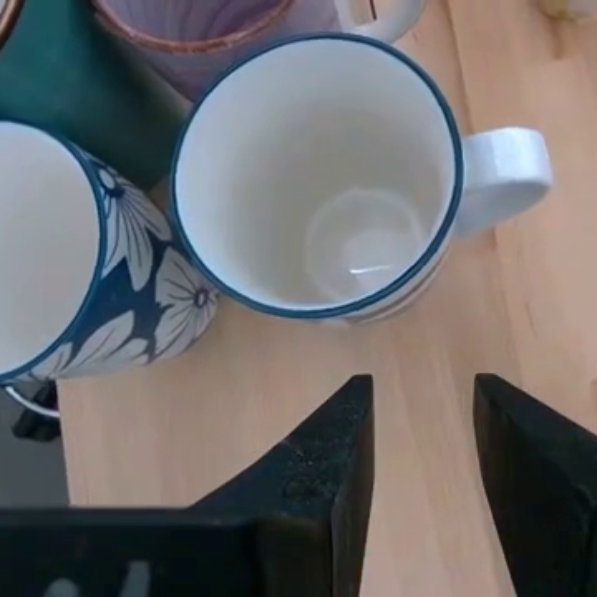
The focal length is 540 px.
Which direction, as seen by the camera, would carry the blue-flowered mug near (x=35, y=282) toward the handle near (x=506, y=151) rather than away from it: right or left? Return JSON.
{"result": "right"}
Which is nearer to bumping into the top border of the picture: the blue-flowered mug near (x=35, y=282) or the handle near (x=506, y=151)? Return JSON.
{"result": "the handle"}
If the image were flipped top to bottom before planning, on which side, left or right, would the blue-flowered mug near (x=35, y=282) appear? Return JSON.
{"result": "left"}
To move the handle near (x=506, y=151) toward the middle of the image, do I slide it right or left? Return JSON.
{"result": "left"}
